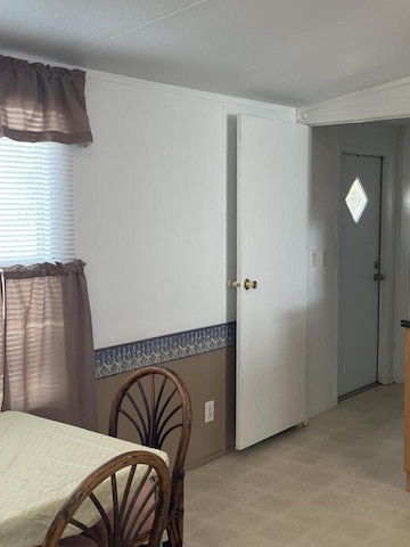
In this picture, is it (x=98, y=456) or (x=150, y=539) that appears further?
(x=98, y=456)

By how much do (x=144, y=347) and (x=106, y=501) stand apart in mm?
1703

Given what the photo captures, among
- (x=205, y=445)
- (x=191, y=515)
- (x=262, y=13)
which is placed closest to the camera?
(x=262, y=13)

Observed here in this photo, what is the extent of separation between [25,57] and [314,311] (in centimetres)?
268

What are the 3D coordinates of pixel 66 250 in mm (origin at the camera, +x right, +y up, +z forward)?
(-635, 107, 3292)

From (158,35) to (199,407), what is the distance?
82.4 inches

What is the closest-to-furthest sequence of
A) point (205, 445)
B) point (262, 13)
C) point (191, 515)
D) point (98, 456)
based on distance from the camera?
1. point (98, 456)
2. point (262, 13)
3. point (191, 515)
4. point (205, 445)

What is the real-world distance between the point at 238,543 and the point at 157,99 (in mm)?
2238

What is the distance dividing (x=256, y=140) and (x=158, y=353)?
139 cm

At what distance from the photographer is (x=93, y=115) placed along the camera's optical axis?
3428 mm

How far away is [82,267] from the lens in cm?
330

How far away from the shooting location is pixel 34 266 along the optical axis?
10.2ft

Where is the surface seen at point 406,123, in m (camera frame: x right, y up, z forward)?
(1.54, 1.15, 5.42)

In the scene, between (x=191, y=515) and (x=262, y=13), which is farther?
(x=191, y=515)

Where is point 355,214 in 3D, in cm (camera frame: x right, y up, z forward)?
(118, 46, 554)

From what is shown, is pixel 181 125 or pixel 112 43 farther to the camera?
pixel 181 125

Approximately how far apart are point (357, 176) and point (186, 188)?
80.3 inches

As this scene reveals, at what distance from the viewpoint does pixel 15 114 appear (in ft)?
9.79

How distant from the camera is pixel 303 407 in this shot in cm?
475

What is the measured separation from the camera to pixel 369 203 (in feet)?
18.7

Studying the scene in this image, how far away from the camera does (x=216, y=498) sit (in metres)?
3.66

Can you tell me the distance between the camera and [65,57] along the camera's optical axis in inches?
127

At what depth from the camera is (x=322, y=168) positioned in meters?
5.01
